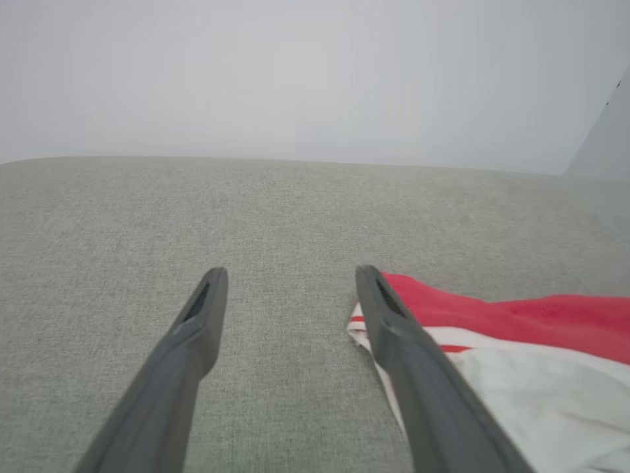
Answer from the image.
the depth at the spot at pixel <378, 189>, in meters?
0.365

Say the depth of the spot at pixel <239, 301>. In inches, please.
8.5

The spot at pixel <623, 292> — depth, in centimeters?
26.9

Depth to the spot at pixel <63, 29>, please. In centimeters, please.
40.6

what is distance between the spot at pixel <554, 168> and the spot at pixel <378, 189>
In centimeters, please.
58.3

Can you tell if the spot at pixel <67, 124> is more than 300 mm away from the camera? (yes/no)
Yes

